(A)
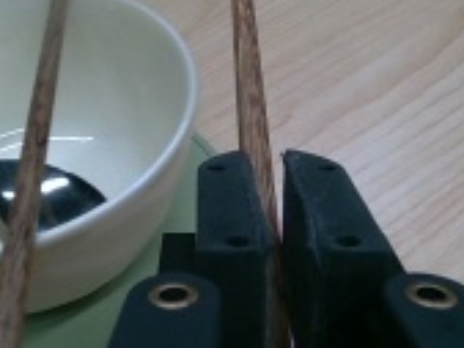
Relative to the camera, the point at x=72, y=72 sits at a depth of 8.8 in.
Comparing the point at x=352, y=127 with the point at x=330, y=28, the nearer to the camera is the point at x=352, y=127.
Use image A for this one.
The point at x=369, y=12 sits 12.9 in from the camera.
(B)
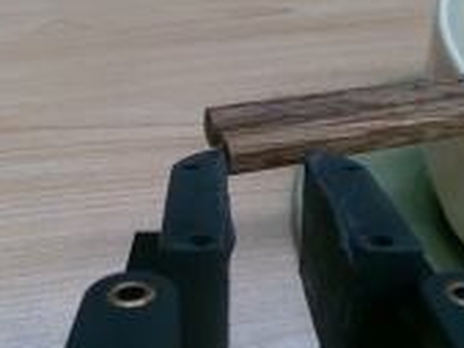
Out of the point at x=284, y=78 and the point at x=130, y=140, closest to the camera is the point at x=130, y=140.
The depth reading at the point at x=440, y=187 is 6.6 in.
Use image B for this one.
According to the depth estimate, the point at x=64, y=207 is 7.3 in from the camera.
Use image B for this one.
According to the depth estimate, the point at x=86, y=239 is 7.0 in from the camera.
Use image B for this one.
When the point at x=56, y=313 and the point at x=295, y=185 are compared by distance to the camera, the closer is the point at x=56, y=313.
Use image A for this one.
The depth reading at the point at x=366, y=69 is 11.6 in.
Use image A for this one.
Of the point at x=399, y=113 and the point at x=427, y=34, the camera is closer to the point at x=399, y=113.
